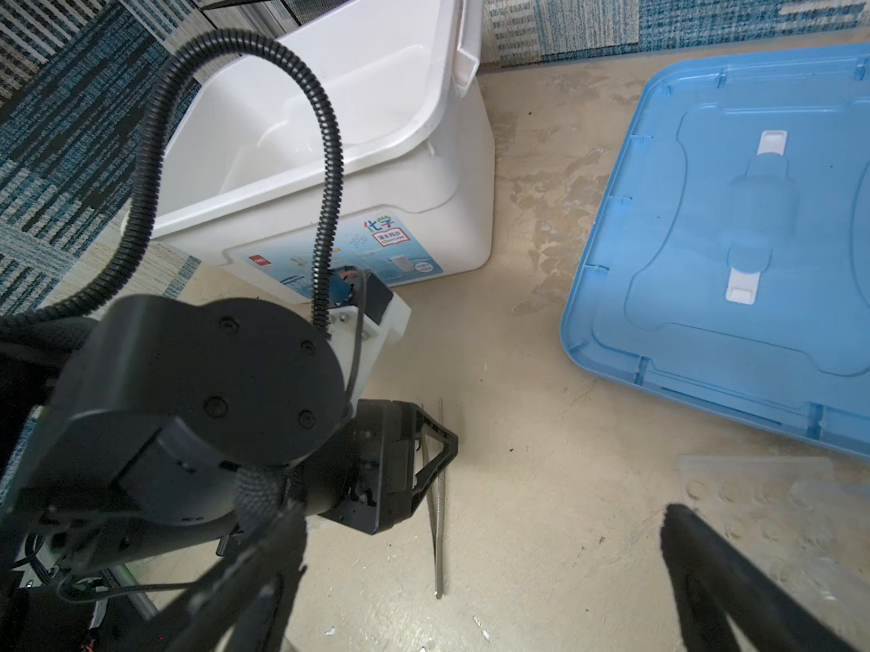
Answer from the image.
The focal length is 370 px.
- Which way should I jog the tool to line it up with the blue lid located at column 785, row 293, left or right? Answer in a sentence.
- Relative to the end effector, the blue lid located at column 785, row 293 falls on the right.
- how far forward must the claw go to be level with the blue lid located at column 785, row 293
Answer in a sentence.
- Only counting the approach direction, the blue lid located at column 785, row 293 is forward of the fingertip plane by 184 mm.
